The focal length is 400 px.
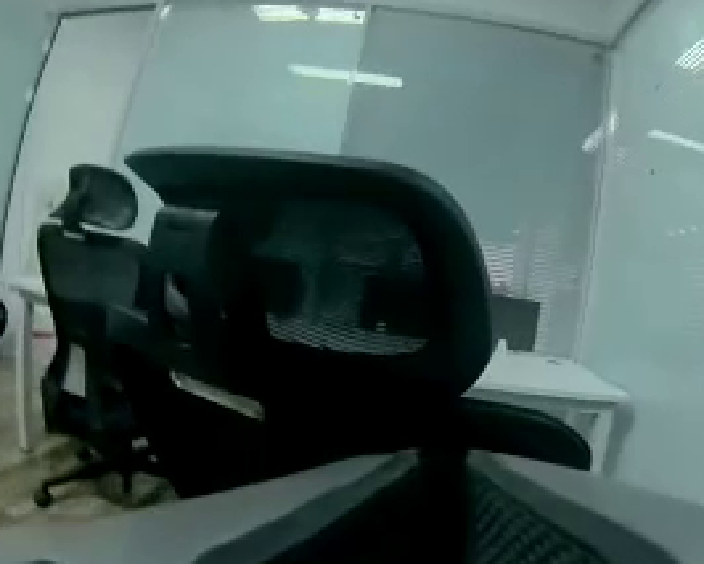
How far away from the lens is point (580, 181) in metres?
1.663

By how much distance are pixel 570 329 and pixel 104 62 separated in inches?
120.67

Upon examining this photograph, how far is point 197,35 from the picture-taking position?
2030mm

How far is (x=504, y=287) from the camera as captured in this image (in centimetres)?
174.2

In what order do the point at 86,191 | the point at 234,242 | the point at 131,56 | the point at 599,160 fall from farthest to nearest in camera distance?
the point at 131,56
the point at 599,160
the point at 86,191
the point at 234,242

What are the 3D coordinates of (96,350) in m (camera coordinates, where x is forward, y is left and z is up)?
(1.253, 0.843, -0.228)

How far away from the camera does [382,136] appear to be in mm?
1838

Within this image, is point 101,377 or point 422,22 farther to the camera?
point 422,22

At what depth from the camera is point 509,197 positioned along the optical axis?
1.729 meters

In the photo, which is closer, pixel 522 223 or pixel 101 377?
pixel 101 377

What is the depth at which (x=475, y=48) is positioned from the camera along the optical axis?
174.9 cm

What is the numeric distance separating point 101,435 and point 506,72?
7.567ft

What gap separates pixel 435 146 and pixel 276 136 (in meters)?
0.788

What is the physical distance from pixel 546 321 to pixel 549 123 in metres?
0.972

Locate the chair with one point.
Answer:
(337,284)

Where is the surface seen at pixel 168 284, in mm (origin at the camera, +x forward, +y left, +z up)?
(235, 109, -2)

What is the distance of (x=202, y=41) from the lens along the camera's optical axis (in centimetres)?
202.3

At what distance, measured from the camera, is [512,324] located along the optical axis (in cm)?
172.4
